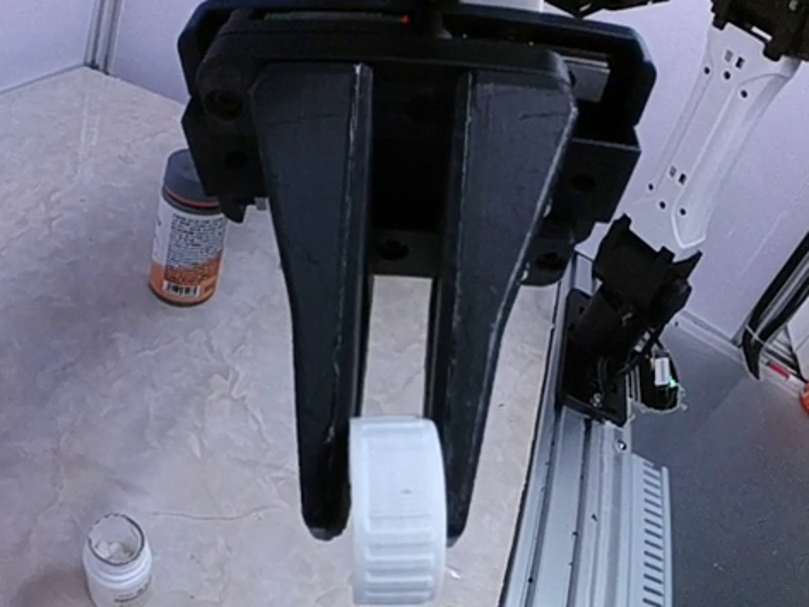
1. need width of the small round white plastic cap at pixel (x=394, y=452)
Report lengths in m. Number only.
0.013
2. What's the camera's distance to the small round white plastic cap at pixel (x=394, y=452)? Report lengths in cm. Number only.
8.2
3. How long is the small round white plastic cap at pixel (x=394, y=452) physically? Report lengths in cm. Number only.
2.7
